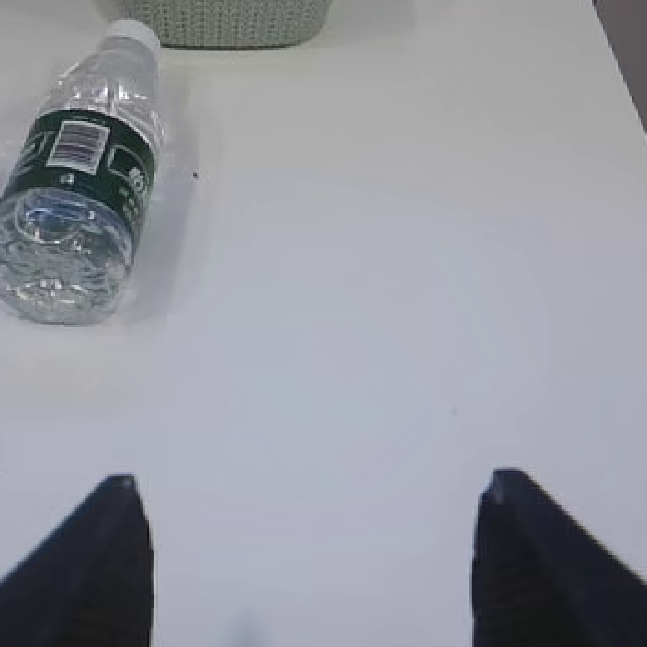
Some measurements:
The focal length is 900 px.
EE-frame vertical error the white cap at (133, 30) (cm; positive means up): 1.0
fingertip plane to the white cap at (133, 30) (cm): 39.8
lateral correction for the white cap at (133, 30): left
